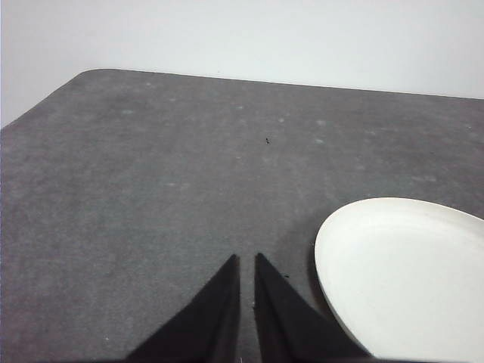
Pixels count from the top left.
### fingertips—the white plate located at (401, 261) distance?
a: 0.490 metres
b: 0.716 metres
c: 0.336 metres
d: 0.230 metres
d

